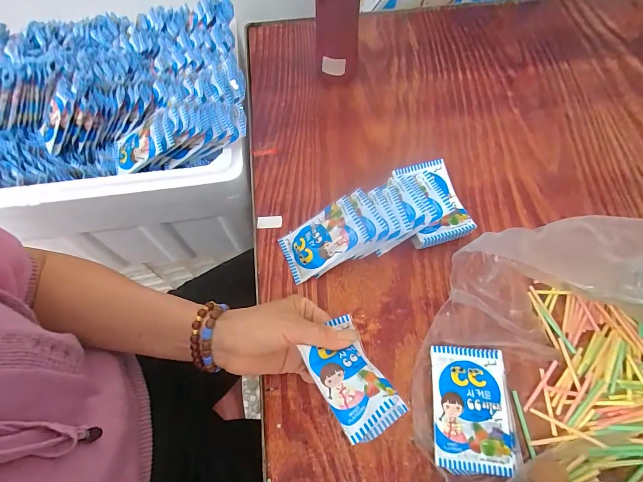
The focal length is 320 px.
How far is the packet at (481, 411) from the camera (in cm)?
31.2
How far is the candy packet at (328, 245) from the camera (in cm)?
38.4
